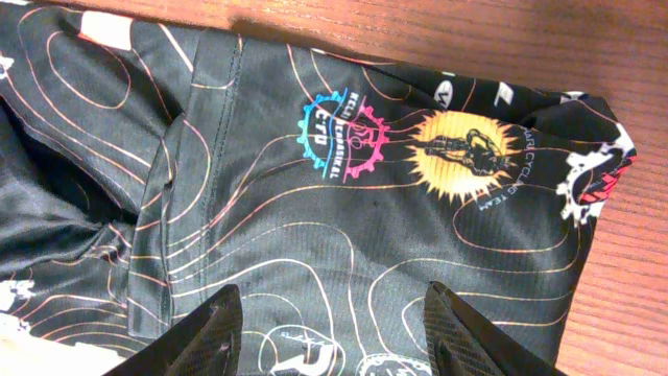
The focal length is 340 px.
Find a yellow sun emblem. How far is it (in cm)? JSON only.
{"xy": [460, 144], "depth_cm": 12.7}
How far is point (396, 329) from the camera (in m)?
0.151
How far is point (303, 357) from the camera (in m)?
0.176
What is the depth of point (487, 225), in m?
0.127
